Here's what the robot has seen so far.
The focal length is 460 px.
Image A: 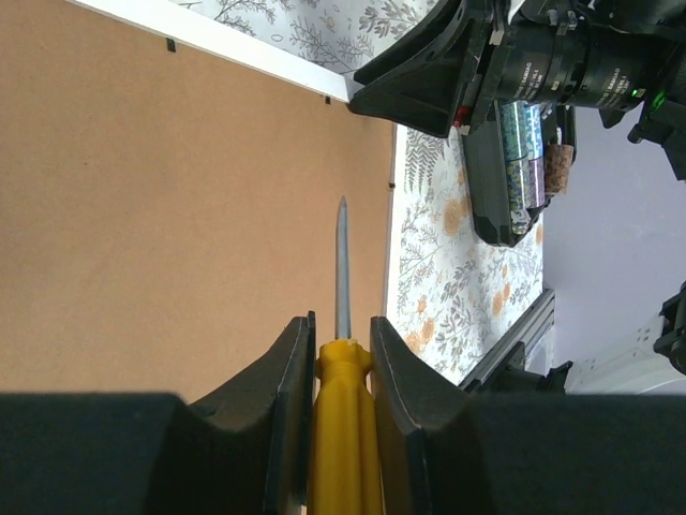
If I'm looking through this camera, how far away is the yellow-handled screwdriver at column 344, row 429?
9.8 centimeters
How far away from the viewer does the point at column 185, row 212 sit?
26.4 centimeters
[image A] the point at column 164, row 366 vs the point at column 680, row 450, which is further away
the point at column 164, row 366
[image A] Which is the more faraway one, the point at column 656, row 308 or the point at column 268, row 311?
the point at column 656, row 308
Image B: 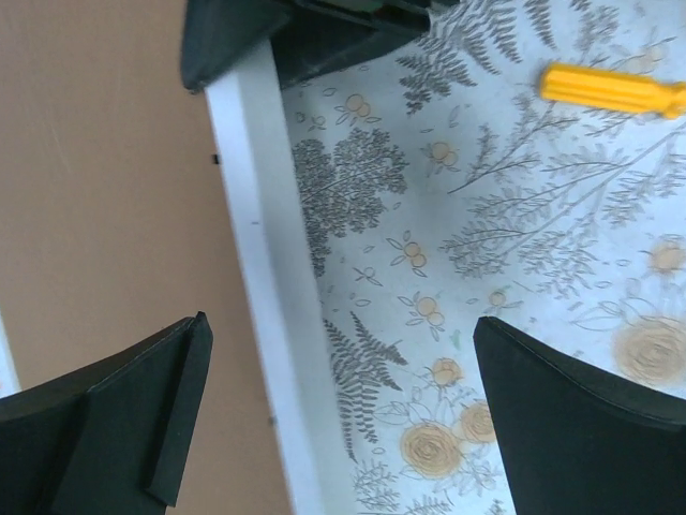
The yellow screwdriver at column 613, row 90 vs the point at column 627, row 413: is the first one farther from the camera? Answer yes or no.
yes
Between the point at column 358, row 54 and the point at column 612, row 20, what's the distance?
14.7 centimeters
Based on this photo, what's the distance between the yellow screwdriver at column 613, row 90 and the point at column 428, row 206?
11.1 centimeters
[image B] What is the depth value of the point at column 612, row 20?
23.1 centimeters
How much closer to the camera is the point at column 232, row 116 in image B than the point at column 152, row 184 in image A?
6.3 centimeters
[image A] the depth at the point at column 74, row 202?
21.9 centimeters
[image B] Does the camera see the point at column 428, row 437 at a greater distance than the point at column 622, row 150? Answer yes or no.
yes
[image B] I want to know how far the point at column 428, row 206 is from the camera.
27.8 centimeters
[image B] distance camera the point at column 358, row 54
17.9 centimeters
